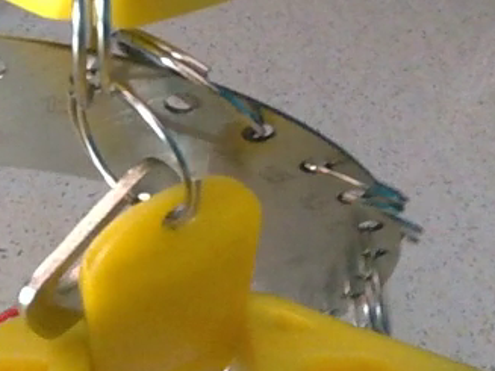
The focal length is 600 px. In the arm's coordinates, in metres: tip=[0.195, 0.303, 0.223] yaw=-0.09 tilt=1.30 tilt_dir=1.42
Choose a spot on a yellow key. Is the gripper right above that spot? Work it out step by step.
Yellow key: pixel (168, 300)
Spot straight below the gripper: (170, 323)
Offset right in the image ≈ -0.004 m
Offset up in the image ≈ -0.008 m (measured in the arm's xy plane; from this camera angle, the point appears above the landing spot)
Image right, in the arm's axes = (cos(yaw), sin(yaw)) = (cos(-0.09), sin(-0.09)) = (0.996, -0.090)
Image up, in the arm's axes = (-sin(yaw), cos(yaw)) = (0.090, 0.996)
Move = offset right * image right + offset up * image up = -0.004 * (0.996, -0.090) + (-0.008) * (0.090, 0.996) = (-0.005, -0.008) m
Goal = tip + move = (0.195, 0.303) + (-0.005, -0.008) = (0.190, 0.295) m
Length of the move = sqrt((-0.005)^2 + (-0.008)^2) = 0.009 m
Lined up (within 0.02 m)? 0.009 < 0.02, so yes
